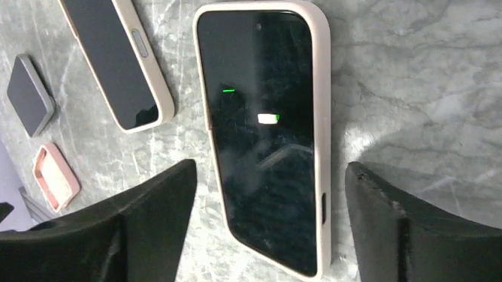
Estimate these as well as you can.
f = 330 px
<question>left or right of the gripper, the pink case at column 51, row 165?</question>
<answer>The lateral correction needed for the pink case at column 51, row 165 is to the left.</answer>
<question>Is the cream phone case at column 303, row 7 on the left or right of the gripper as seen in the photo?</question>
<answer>With the gripper as reference, the cream phone case at column 303, row 7 sits to the right.</answer>
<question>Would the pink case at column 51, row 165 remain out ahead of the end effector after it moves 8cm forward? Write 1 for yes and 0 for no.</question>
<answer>1</answer>
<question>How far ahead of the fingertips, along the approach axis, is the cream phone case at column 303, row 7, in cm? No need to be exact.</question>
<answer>Moving straight along its axis, the tool tip reaches the level of the cream phone case at column 303, row 7 after 4cm.</answer>
